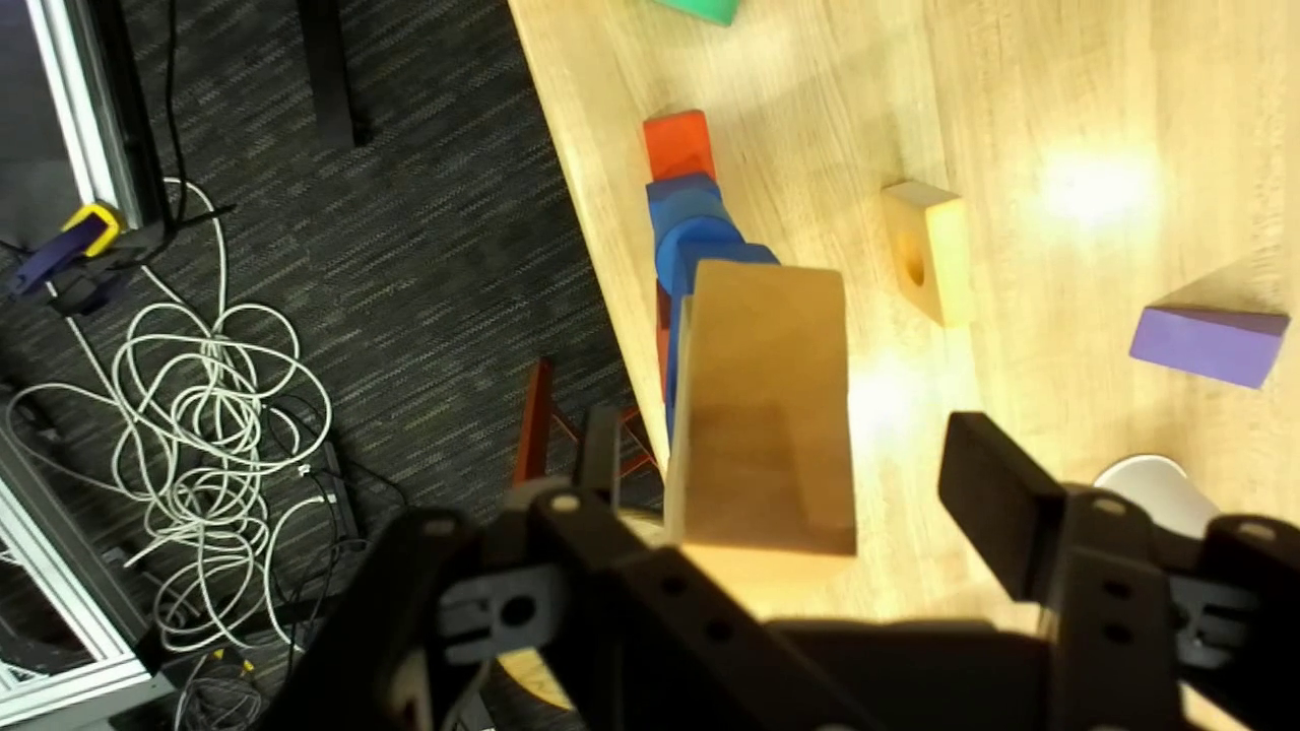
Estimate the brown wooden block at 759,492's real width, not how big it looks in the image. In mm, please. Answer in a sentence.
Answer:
Width-wise, the brown wooden block at 759,492 comes in at 40 mm.
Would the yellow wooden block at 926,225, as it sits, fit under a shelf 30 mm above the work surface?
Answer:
nope
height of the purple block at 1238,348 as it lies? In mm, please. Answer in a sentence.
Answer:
In this pose, the height of the purple block at 1238,348 is 47 mm.
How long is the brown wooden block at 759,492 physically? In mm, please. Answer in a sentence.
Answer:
Measured along its longest side, the brown wooden block at 759,492 is about 80 mm.
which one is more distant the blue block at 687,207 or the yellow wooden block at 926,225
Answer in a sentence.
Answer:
Of the blue block at 687,207 and the yellow wooden block at 926,225, the camera is farther from the yellow wooden block.
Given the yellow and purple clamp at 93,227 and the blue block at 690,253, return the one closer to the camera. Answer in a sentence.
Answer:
Of the yellow and purple clamp at 93,227 and the blue block at 690,253, nearest the camera position is the blue block.
